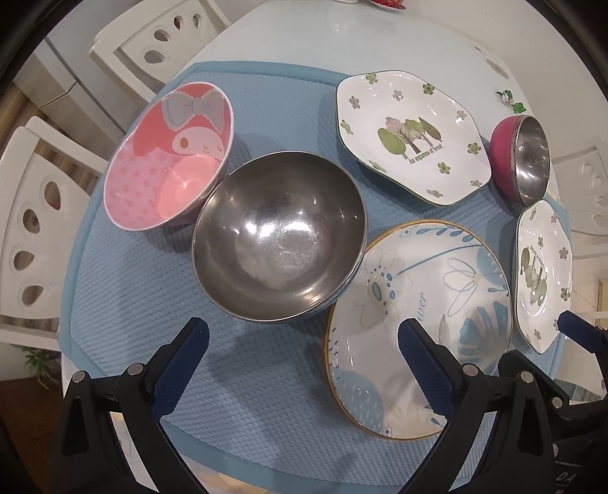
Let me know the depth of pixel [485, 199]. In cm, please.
20.7 cm
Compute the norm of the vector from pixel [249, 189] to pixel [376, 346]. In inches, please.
6.5 in
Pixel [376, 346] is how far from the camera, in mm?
177 mm
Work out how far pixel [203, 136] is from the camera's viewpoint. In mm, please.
206 mm
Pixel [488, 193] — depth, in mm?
209 mm
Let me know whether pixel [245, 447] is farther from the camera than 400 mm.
no
